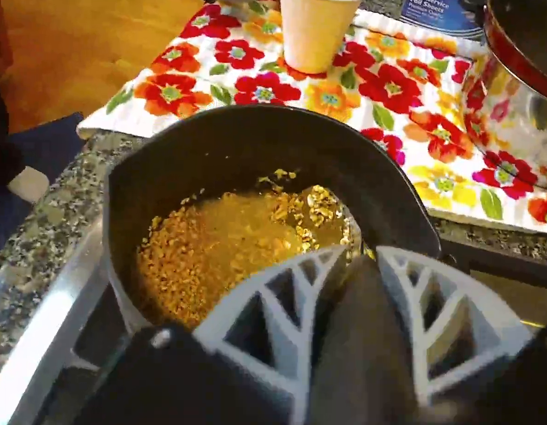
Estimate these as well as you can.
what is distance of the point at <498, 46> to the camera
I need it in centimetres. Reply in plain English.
Along the camera's viewing axis, the point at <498, 46> is 36.6 cm out.

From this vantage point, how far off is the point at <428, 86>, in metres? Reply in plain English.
From the viewpoint of this photo, the point at <428, 86> is 0.505 m away.

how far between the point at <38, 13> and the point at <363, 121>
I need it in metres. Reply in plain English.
Between the point at <38, 13> and the point at <363, 121>, the distance is 2.120 m.

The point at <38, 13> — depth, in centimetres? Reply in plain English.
The point at <38, 13> is at a depth of 200.9 cm.

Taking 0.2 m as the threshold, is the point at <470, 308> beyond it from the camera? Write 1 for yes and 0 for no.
0

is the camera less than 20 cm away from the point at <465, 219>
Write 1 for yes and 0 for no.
0

